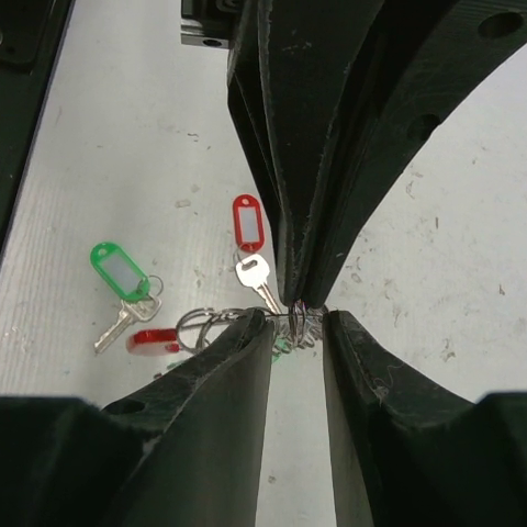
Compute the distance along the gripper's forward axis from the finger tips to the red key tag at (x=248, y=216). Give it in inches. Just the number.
7.6
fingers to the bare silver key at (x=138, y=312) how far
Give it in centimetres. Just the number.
21.3
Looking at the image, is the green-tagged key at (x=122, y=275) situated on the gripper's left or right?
left
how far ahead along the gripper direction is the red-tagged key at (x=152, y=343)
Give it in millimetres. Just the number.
86
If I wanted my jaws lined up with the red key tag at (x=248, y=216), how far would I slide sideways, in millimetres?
42 to the left
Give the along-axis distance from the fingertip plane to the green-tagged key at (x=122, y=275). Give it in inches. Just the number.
4.9
